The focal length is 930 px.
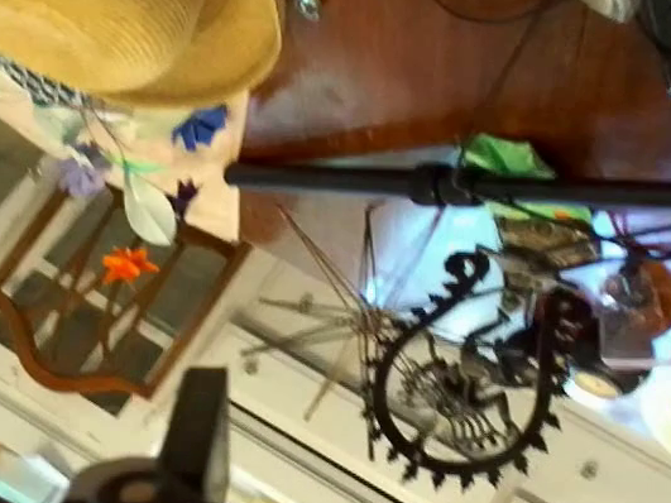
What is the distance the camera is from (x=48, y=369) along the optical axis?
6.222 feet

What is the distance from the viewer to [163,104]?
2.286 ft

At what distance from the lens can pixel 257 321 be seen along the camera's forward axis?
6.538 ft

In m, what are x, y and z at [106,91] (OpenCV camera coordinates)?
(-0.159, -0.110, 0.642)

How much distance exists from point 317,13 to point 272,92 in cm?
13.5

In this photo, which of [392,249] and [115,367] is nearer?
[392,249]

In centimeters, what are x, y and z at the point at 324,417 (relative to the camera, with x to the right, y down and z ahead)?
(-2.5, 34.5, 190.3)

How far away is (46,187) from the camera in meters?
2.106

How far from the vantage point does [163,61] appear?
61.1cm

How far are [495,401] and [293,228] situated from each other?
1.198 ft

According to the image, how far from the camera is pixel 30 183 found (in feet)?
6.923

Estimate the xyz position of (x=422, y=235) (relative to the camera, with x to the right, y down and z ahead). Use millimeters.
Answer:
(74, -13, 804)

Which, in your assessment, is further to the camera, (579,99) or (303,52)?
(303,52)

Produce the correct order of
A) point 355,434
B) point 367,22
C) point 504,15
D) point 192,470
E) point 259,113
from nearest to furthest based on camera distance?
point 192,470 → point 504,15 → point 367,22 → point 259,113 → point 355,434

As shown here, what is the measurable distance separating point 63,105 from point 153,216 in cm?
13.3

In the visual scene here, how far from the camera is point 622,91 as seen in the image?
55.5 cm

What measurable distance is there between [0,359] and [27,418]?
14.5 cm

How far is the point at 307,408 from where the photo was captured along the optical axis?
1911mm

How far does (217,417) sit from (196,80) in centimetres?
57.6

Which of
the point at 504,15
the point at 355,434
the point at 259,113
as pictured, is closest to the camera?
the point at 504,15

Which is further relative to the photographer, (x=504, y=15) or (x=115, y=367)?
(x=115, y=367)

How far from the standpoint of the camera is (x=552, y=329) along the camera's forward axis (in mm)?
680

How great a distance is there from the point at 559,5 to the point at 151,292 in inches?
62.64
